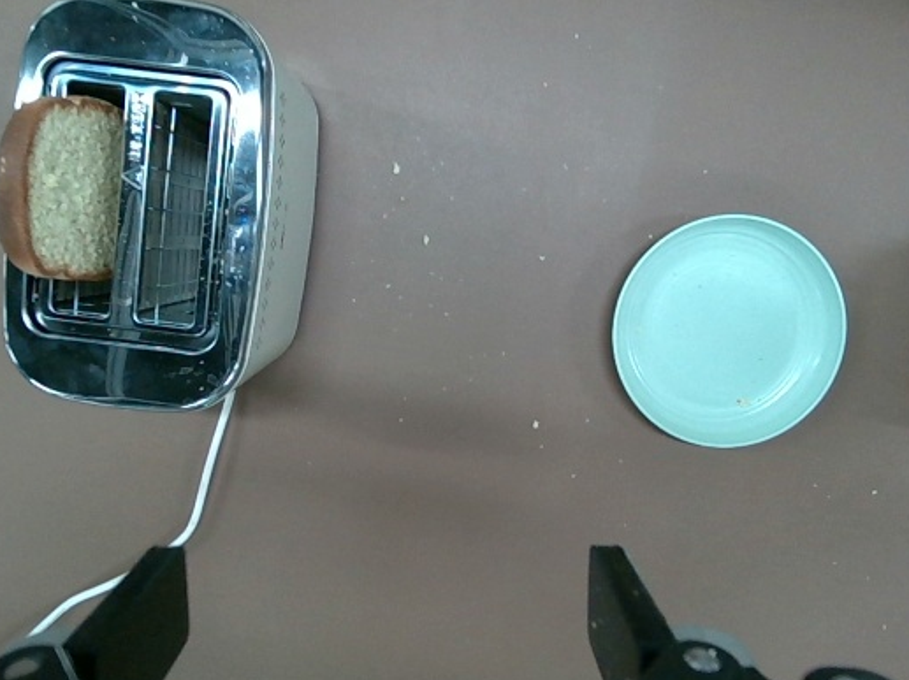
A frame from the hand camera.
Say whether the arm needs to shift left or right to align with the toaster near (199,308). Left.
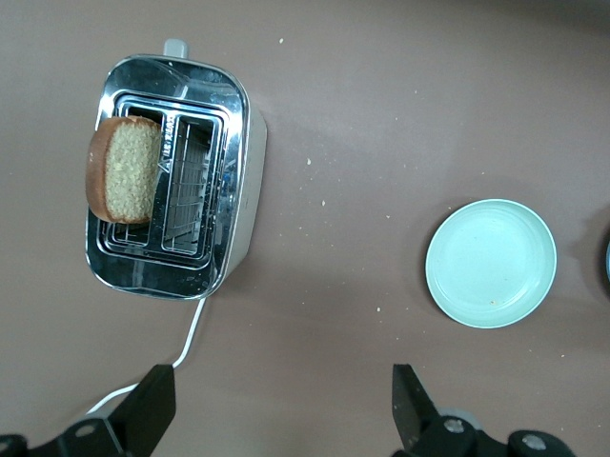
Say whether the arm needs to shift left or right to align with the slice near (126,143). Left.
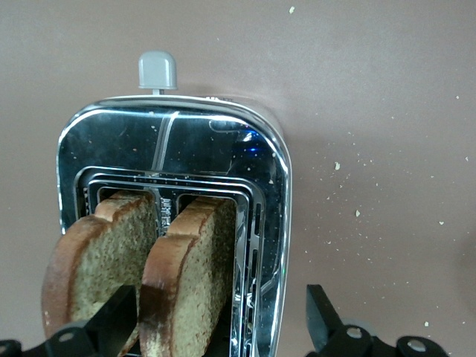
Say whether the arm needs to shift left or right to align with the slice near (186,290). Left.
